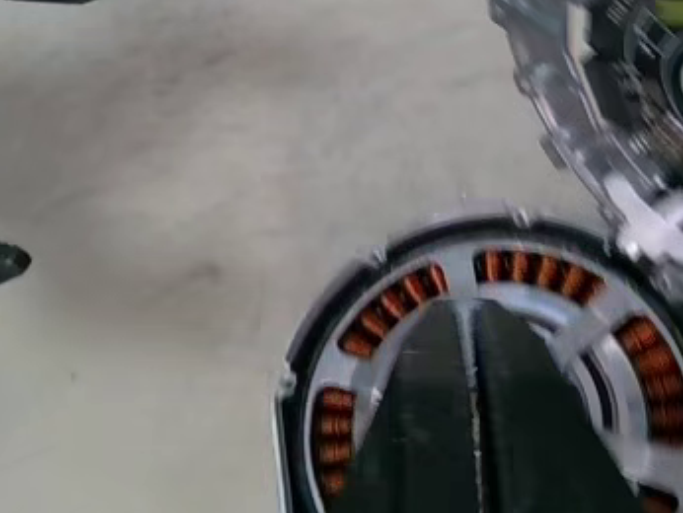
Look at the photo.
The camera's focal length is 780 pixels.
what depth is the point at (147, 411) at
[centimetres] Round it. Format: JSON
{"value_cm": 20}
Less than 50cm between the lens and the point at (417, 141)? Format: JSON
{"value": true}
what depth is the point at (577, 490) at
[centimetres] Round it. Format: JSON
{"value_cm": 7}
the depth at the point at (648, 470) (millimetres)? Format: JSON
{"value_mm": 134}
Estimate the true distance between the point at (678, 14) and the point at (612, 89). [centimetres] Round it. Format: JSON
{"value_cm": 2}
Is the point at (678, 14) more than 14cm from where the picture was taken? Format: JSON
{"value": false}
